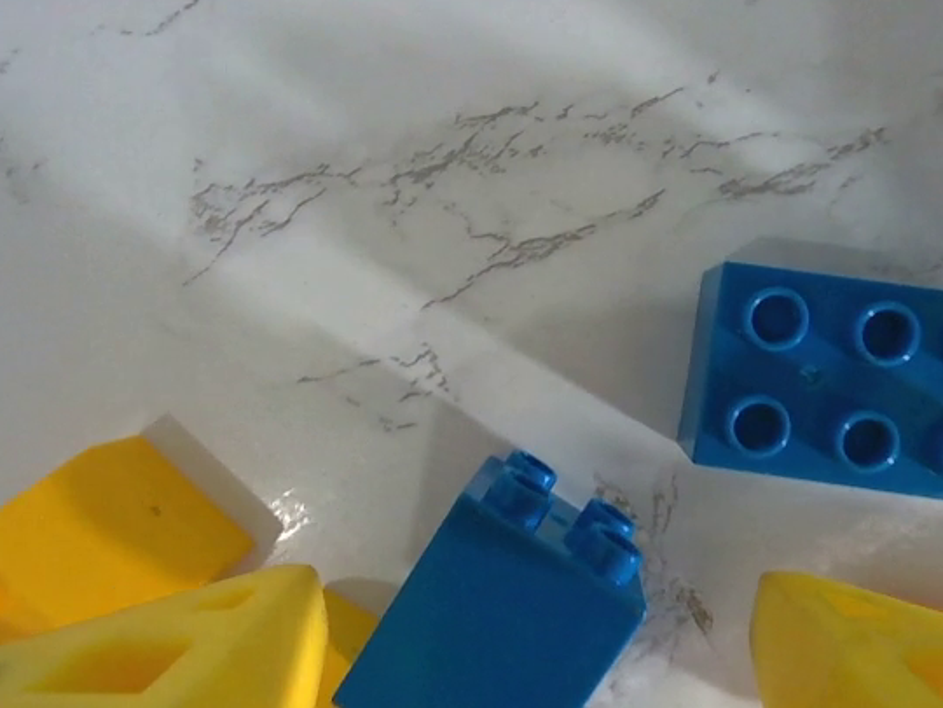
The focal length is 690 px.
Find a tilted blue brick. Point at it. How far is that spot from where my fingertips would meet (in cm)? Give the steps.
Where the fingertips would meet: pixel (539, 603), depth ≈ 9.5 cm
Tilted blue brick: pixel (502, 673), depth ≈ 9.8 cm
Forward = object depth - fingertip depth = 9.8 - 9.5 = 0.3 cm
Right of the fingertips ≈ -0.5 cm
Down from the fingertips ≈ 1.1 cm
Distance = √(forward² + right² + down²) = √(0.3² + (-0.5)² + 1.1²) = 1.2 cm
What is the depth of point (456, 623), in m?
0.098
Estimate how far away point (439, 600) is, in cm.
9.8
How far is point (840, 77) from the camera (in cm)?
11.7
